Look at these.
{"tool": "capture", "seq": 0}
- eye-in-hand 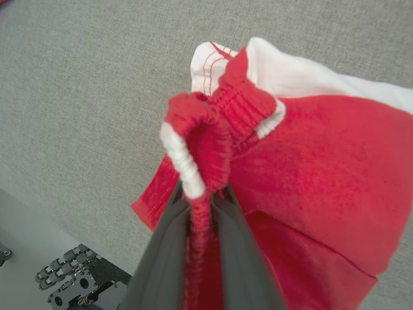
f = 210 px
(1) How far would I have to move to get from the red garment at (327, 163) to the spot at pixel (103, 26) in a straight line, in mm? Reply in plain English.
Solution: approx 234 millimeters
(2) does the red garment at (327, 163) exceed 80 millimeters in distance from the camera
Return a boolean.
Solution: True
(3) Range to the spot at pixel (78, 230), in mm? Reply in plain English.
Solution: Approximately 238 millimeters.
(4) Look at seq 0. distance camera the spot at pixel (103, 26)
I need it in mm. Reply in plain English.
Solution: About 200 millimeters from the camera.
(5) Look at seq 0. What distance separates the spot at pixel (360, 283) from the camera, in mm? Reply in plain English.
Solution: The depth is 154 millimeters.
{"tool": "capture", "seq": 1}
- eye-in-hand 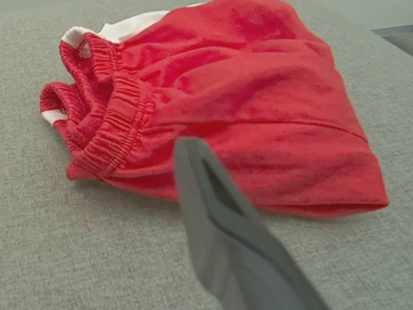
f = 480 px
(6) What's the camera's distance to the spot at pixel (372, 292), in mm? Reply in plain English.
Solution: 248 millimeters.
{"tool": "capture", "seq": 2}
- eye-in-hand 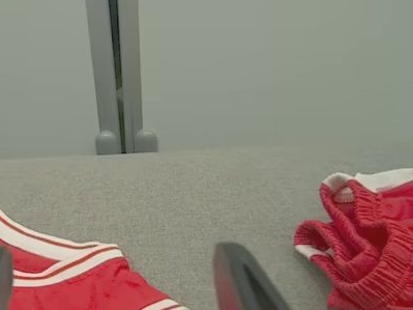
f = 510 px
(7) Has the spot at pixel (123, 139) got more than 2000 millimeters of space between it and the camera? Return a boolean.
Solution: False
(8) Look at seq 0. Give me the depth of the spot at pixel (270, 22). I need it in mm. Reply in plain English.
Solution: I'd estimate 166 millimeters.
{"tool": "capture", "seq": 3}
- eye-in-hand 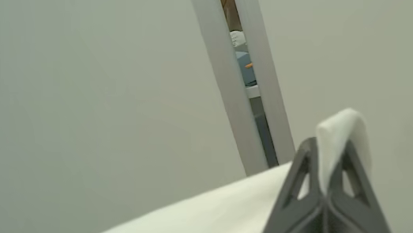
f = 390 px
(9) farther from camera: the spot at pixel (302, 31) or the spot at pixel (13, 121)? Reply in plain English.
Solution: I think the spot at pixel (13, 121).
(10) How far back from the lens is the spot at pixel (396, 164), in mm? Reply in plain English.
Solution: Roughly 579 millimeters.
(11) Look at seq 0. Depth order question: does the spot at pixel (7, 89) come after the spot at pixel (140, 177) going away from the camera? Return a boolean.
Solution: True
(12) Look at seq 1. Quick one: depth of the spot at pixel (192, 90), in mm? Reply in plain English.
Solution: Roughly 251 millimeters.
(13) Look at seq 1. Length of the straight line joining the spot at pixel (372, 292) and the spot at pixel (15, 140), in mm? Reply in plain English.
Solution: Approximately 201 millimeters.
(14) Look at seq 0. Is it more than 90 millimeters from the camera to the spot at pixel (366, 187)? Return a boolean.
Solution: True
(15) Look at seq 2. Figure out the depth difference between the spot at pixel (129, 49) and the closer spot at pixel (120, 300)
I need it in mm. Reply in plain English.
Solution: That's about 542 millimeters.
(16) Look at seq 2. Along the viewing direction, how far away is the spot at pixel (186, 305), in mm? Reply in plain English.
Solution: It's roughly 328 millimeters from the lens.
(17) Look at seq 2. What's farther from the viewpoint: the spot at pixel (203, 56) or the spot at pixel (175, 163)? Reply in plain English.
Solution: The spot at pixel (203, 56) is deeper.
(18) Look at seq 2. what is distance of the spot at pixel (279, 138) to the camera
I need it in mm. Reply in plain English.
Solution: Its depth is about 942 millimeters.
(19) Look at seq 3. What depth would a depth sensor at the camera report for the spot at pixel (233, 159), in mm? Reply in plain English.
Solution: 642 millimeters, roughly.
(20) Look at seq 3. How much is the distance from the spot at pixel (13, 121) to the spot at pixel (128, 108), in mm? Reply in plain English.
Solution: ~179 millimeters
